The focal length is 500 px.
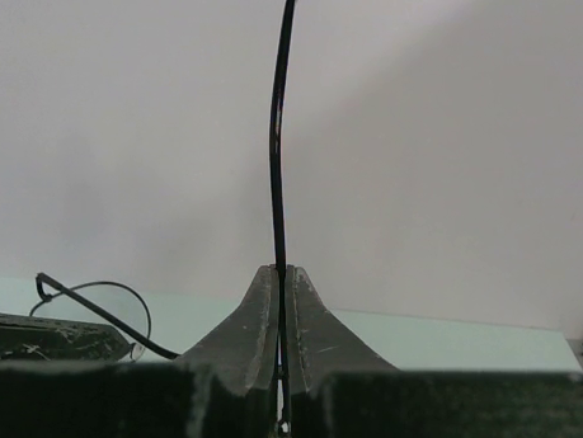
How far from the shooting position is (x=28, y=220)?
62.6 cm

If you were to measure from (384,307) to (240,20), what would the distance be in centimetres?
44.4

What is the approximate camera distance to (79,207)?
24.20 inches

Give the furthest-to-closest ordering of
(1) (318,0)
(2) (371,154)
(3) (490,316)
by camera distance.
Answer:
(3) (490,316)
(2) (371,154)
(1) (318,0)

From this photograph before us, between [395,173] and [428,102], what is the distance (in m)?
0.09

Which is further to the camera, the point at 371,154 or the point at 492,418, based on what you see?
the point at 371,154

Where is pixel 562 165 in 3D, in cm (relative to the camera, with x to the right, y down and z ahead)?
(31.8, -6.3, 58.3)

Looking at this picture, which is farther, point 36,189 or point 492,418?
point 36,189

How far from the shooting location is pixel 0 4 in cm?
47.0

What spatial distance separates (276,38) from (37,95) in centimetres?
26.3

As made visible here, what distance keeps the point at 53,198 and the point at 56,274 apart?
0.13 metres

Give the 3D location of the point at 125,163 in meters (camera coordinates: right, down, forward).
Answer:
(-0.194, -0.065, 0.577)

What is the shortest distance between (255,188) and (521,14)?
0.33 metres

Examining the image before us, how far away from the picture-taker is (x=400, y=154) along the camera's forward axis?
1.879 feet

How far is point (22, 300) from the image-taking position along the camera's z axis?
2.179ft

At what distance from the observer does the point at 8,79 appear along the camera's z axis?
515 millimetres

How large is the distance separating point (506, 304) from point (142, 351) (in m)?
0.51

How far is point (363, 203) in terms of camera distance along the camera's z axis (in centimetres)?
61.4

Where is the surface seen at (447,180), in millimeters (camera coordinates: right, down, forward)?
(187, -46, 595)

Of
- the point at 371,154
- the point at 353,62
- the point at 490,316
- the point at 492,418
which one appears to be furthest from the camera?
the point at 490,316

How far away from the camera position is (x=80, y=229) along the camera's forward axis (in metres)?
0.64

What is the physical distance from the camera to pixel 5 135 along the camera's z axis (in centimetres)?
55.4

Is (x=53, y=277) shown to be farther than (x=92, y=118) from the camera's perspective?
Yes
